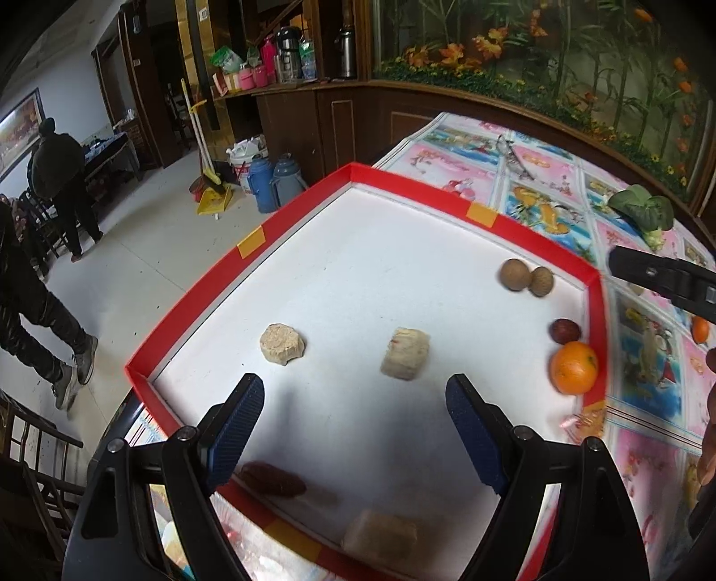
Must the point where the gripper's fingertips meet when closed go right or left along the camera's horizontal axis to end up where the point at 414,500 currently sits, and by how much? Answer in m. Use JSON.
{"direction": "right", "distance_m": 0.029}

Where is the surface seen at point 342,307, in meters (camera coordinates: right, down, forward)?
(-0.008, 0.003, 0.172)

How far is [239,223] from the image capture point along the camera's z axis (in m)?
1.491

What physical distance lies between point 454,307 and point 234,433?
146mm

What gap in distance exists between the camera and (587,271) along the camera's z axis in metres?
0.171

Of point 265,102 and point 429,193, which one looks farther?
point 265,102

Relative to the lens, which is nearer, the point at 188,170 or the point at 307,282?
the point at 307,282

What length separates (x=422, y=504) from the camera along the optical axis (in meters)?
0.104

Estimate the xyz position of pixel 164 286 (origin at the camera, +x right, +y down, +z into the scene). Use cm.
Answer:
(-102.0, -8.7, 122.5)

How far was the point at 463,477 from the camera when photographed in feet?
0.361

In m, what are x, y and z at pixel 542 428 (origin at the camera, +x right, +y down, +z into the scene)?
(0.108, 0.073, 0.120)

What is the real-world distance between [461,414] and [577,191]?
42.7 cm

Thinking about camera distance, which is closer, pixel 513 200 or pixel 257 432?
pixel 257 432

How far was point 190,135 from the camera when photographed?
261.9 cm

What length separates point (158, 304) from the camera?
45.53 inches

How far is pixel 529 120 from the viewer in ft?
2.460

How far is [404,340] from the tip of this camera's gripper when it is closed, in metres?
0.029

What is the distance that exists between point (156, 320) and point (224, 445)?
1385mm

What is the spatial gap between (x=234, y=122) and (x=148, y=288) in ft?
3.860

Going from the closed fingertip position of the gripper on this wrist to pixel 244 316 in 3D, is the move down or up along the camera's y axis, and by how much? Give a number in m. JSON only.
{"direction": "up", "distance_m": 0.026}

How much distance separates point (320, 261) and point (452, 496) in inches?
6.70

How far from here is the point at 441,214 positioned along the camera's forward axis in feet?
0.738

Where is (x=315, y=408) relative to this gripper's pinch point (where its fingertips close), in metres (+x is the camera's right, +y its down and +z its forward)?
(-0.020, 0.020, 0.004)

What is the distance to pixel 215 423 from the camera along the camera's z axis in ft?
0.245

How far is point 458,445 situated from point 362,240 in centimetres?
15.7

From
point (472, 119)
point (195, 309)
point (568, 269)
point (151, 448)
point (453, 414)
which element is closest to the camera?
point (151, 448)

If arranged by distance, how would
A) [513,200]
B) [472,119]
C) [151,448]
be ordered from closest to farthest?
[151,448]
[513,200]
[472,119]
